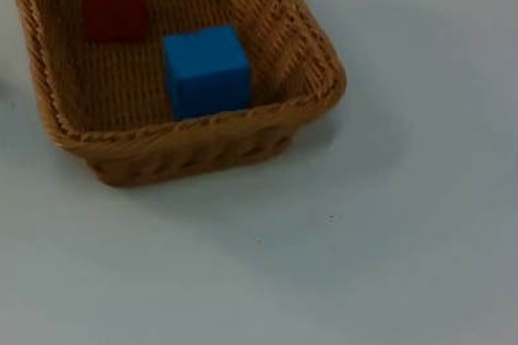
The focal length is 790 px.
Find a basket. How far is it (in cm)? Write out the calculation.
Pixel: (187, 150)
Edge pixels: (28, 59), (303, 0)
Span in the image = √((303 - 28)² + (59 - 0)²) = 281 px
Physical span ≈ 19.7 cm
Depth = focal length · physical span / span in the image = 790 · 19.7 / 281 = 55.4 cm
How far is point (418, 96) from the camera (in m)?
0.59
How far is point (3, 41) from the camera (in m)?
0.65
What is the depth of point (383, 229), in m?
0.50
